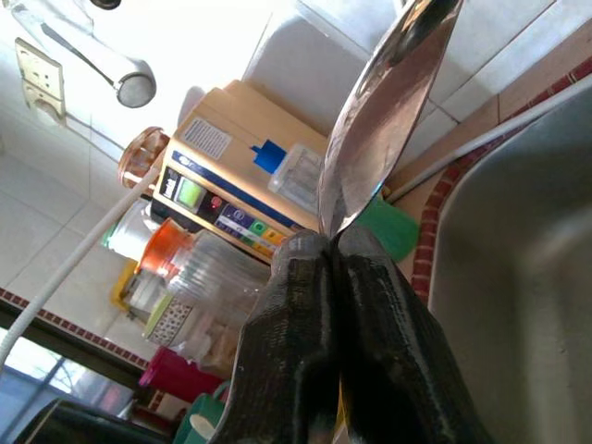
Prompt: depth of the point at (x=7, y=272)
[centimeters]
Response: That's 91.4 cm.

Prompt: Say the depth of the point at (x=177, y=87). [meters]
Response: The camera is 0.619 m from the point at (x=177, y=87).

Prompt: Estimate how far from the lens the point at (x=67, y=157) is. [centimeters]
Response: It's 93.0 cm away.

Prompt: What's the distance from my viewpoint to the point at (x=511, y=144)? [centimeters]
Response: About 38.0 cm.

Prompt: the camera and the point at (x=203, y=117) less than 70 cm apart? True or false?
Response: True.

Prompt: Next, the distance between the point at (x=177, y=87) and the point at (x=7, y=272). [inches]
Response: I get 27.1 in.

